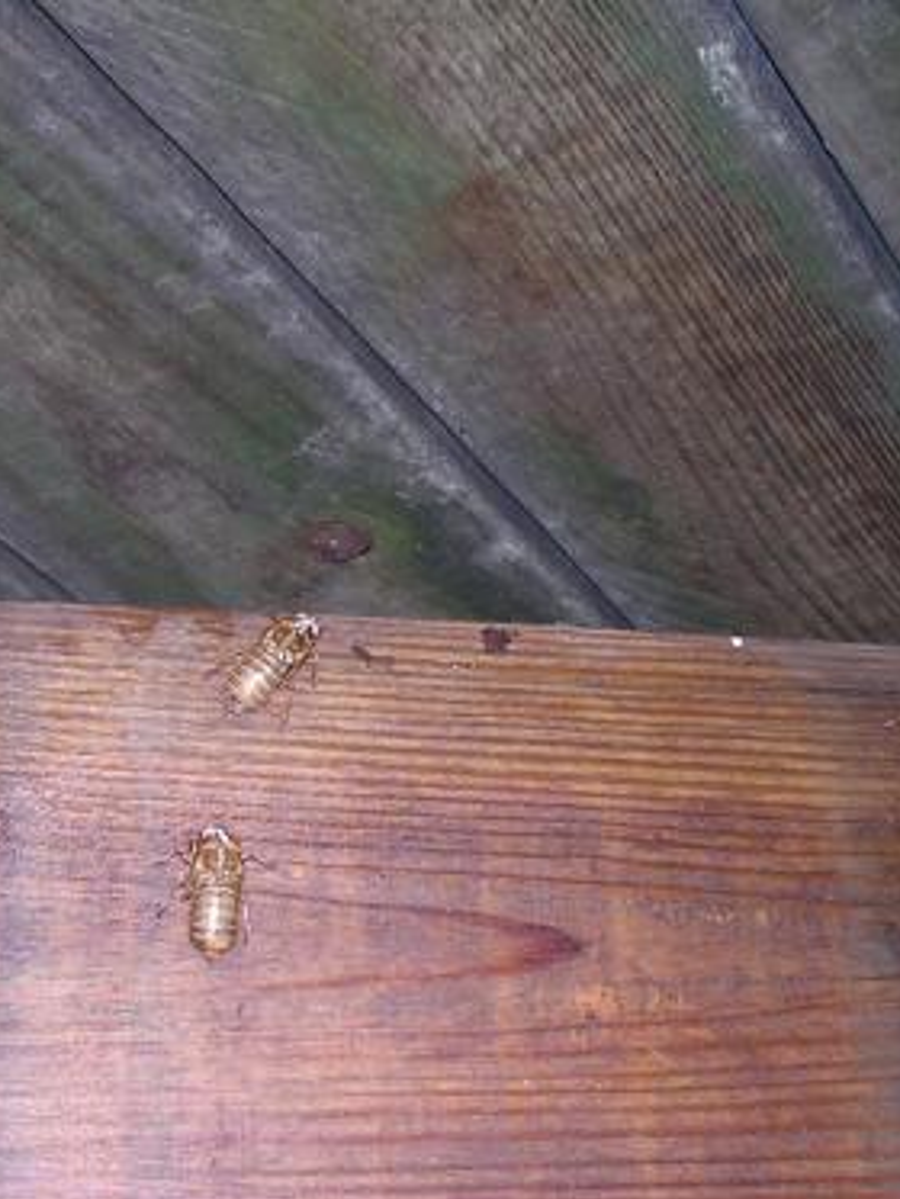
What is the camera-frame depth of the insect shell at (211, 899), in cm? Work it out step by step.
Edges: (214, 825), (214, 958)
True size across the line of sight ≈ 2.5 cm
Size in the image = 958 − 825 = 133 px
Focal length ≈ 2260 px
Depth = focal length × true size ÷ size in the image = 2260 × 2.5 ÷ 133 = 42.5 cm
